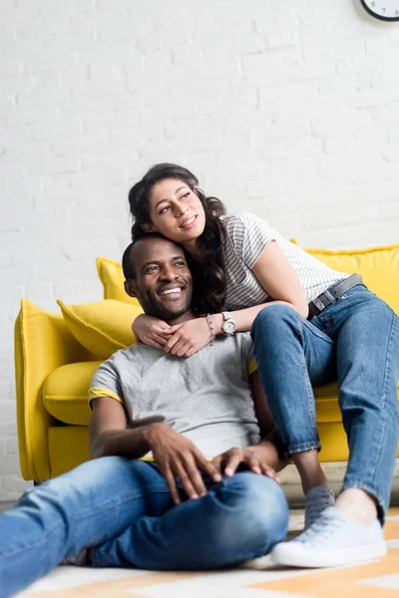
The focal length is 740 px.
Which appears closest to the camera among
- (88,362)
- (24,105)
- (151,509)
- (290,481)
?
(151,509)

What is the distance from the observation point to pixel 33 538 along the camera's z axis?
1147 mm

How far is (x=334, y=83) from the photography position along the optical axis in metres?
3.03

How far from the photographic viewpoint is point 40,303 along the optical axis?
3129 millimetres

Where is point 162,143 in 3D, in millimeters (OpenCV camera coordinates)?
(-157, -656, 3119)

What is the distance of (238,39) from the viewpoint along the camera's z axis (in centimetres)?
309

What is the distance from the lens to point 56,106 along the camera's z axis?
10.6 ft

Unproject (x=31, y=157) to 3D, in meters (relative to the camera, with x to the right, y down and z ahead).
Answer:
(-0.73, -0.61, 3.21)

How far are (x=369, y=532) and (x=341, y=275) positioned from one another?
0.86 m

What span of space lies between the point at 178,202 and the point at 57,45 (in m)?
1.72

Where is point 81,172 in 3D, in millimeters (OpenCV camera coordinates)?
(-505, -539, 3170)

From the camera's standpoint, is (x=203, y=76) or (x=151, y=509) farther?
(x=203, y=76)

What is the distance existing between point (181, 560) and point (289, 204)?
77.1 inches

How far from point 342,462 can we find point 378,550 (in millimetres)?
1599

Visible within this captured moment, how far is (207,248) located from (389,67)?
5.26ft

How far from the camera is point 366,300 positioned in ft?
5.86

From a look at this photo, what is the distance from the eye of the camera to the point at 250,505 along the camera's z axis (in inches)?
49.0

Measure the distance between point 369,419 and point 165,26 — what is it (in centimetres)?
230

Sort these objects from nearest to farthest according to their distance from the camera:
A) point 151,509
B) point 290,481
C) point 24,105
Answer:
point 151,509 → point 290,481 → point 24,105

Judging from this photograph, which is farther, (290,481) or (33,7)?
(33,7)

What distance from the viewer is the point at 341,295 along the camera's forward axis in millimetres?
1847

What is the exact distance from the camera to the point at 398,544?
145 centimetres
